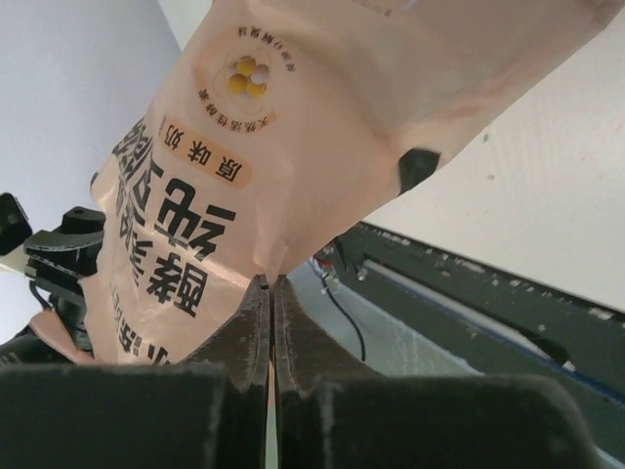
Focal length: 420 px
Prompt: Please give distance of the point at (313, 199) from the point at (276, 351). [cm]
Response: 7.8 cm

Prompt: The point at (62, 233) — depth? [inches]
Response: 12.8 in

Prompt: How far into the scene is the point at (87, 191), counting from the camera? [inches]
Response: 28.9 in

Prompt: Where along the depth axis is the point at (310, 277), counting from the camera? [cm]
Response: 69.6 cm

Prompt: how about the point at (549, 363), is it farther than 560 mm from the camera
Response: no

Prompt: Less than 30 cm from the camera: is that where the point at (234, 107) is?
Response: yes

